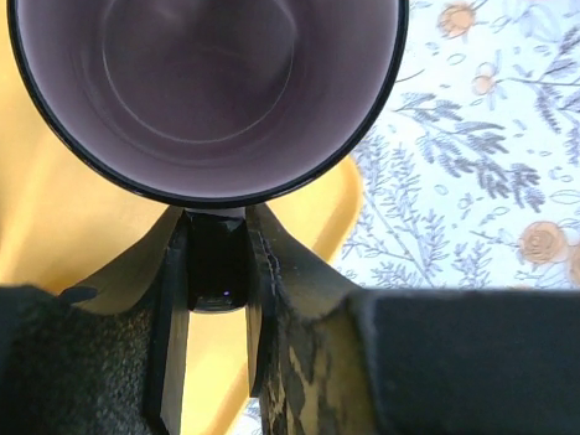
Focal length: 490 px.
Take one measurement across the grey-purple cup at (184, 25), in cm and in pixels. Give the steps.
Real size ≈ 7.8 cm
Edges: (10, 25), (405, 25)
Apparent size = 405 - 10 = 395 px
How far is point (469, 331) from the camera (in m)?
0.032
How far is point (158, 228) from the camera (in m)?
0.112
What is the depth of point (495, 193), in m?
0.276
